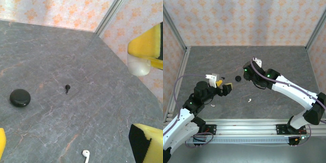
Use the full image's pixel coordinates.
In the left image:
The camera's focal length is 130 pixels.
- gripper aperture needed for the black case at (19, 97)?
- Roughly 4.7 cm.
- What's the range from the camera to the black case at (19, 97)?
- Roughly 31.8 cm.
